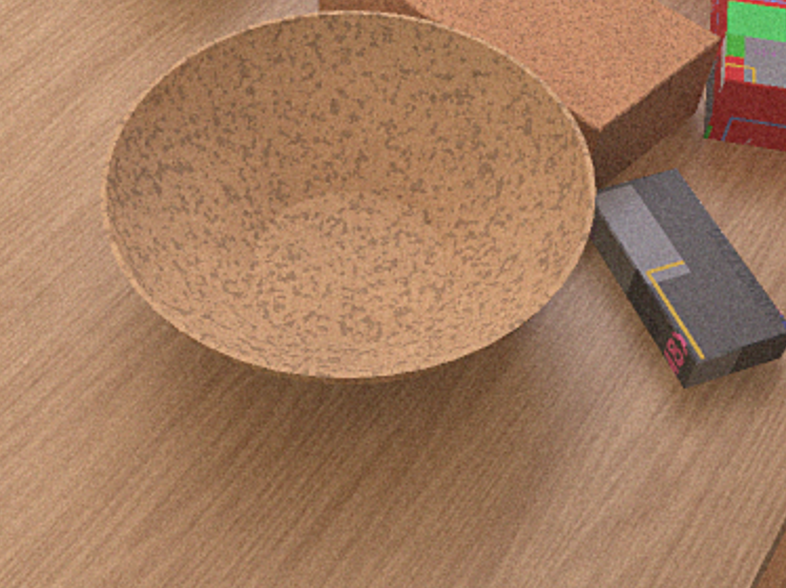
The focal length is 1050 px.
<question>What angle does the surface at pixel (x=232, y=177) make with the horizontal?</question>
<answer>about 42°</answer>
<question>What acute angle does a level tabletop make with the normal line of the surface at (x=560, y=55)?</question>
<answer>about 90°</answer>
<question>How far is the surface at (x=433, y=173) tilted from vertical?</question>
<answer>about 49°</answer>
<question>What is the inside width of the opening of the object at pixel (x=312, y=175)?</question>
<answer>about 16.3 cm</answer>
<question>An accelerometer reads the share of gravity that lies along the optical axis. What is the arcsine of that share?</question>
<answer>about 54°</answer>
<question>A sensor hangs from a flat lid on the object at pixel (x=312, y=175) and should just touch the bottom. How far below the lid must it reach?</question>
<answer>about 5.2 cm</answer>
